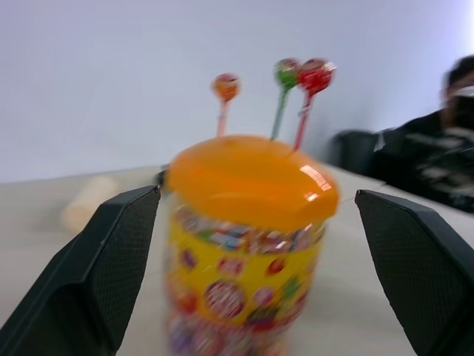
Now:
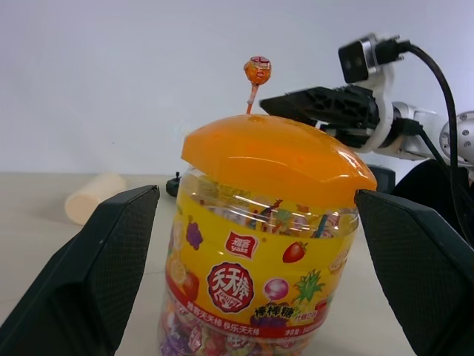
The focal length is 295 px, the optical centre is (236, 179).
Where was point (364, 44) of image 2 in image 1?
moved
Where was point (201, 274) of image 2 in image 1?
[198, 291]
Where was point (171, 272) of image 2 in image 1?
[172, 287]
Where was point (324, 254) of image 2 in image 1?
[301, 263]
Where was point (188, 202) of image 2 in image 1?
[181, 228]
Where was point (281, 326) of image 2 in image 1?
[270, 321]
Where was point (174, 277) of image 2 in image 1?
[176, 291]
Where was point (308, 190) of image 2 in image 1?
[282, 218]
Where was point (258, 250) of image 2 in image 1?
[245, 269]
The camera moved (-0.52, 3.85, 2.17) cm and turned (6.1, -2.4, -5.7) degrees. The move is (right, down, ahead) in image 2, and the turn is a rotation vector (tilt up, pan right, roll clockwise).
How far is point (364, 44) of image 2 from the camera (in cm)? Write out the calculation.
In image 1: it moved, so can't triangulate
Depth ≈ 26.6 cm
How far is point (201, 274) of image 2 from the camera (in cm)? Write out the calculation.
In image 1: (198, 291)
Lens distortion: small
Without the rotation = (198, 291) rotated by (-6.1, 2.4, 5.7) degrees = (196, 324)
Parallax in y = 324 - 274 = 50 px
Pixels from centre = 324 - 179 = 145 px
Depth = (focal length × move down - pixels from centre × move ahead) / parallax = (295 × 3.85 - 145 × 2.17) / 50 = (1135.75 - 314.65) / 50 = 821.1 / 50 = 16.4 cm
